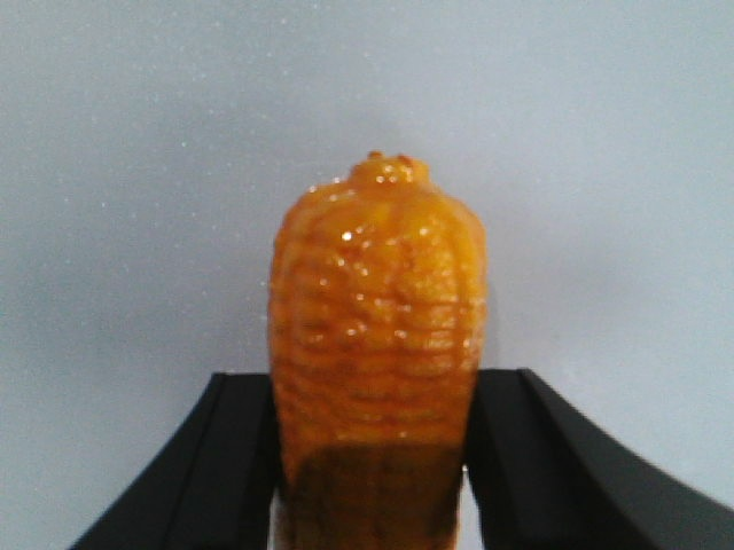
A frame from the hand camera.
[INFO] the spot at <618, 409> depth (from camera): 149 millimetres
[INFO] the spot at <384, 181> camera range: 101 millimetres
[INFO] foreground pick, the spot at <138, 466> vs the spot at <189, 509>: the spot at <189, 509>
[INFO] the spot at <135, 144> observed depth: 141 millimetres
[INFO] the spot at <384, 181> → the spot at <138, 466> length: 107 millimetres
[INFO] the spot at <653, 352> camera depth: 147 millimetres
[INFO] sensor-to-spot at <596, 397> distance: 149 millimetres
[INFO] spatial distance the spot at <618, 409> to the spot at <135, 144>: 141 millimetres
